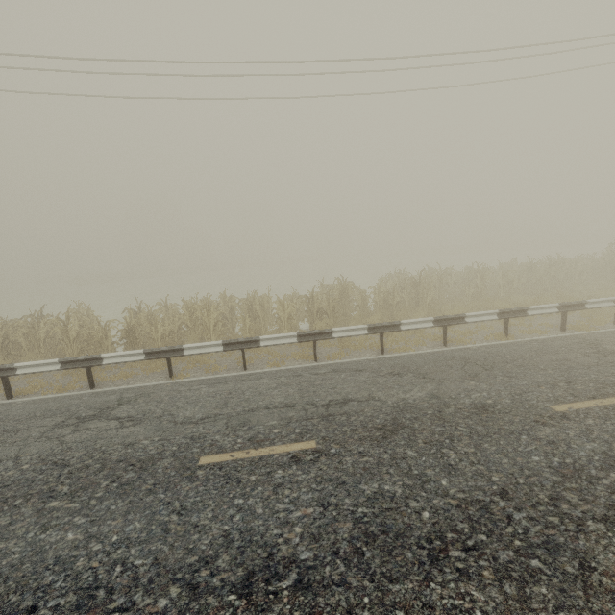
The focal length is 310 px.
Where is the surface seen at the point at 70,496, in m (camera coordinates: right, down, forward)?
(-3.16, 2.52, 4.10)

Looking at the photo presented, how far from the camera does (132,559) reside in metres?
3.18

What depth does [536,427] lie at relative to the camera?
15.7ft

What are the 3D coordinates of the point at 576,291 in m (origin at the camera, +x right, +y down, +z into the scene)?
(13.32, -0.79, 15.25)

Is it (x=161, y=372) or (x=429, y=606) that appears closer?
(x=429, y=606)

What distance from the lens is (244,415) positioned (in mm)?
5812

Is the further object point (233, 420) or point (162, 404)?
point (162, 404)

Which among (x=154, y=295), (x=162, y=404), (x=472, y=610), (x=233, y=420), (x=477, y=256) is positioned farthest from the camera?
(x=477, y=256)

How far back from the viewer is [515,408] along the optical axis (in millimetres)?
5312

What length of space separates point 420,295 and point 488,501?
36.5 ft

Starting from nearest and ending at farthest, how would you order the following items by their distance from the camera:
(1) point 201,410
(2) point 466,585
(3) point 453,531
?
(2) point 466,585
(3) point 453,531
(1) point 201,410

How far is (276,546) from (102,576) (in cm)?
172

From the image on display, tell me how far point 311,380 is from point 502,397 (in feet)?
12.6

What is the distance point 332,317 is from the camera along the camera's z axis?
11.9 meters

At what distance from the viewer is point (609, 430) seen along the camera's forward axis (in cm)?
459

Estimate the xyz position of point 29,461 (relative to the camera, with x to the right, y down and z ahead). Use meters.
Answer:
(-4.44, 2.46, 4.91)

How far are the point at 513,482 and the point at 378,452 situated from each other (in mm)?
1662

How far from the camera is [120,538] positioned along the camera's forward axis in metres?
3.43

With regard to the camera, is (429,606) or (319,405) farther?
(319,405)
